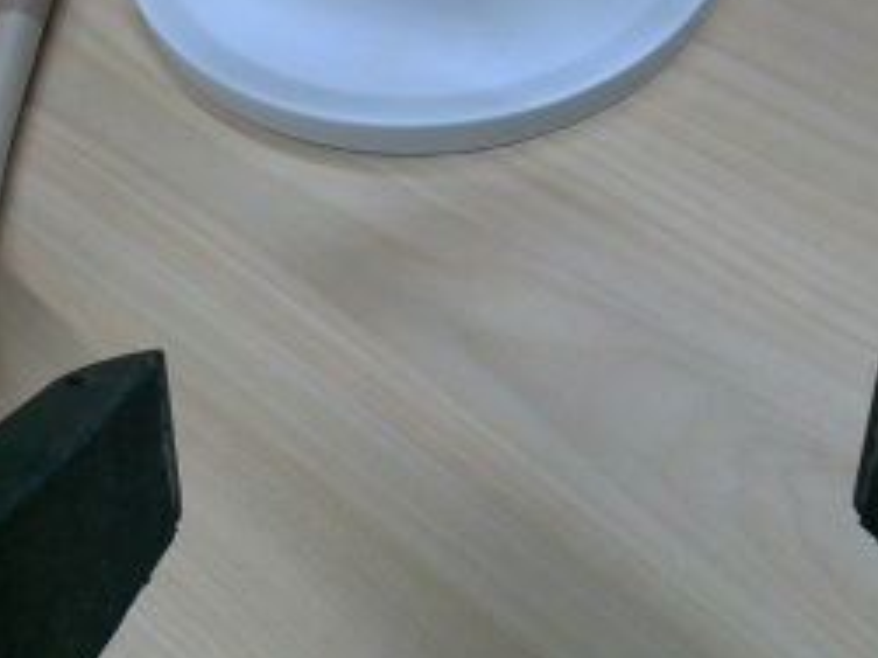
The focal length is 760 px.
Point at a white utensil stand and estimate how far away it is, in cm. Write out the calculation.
Position in the image: (393, 33)
Opposite edges: (159, 35), (687, 35)
Size in the image = 687 − 159 = 528 px
Physical size ≈ 16.1 cm
Distance = focal length × physical size ÷ size in the image = 760 × 16.1 ÷ 528 = 23.2 cm
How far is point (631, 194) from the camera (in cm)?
21.6
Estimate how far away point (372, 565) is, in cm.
17.7
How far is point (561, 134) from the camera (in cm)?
22.6
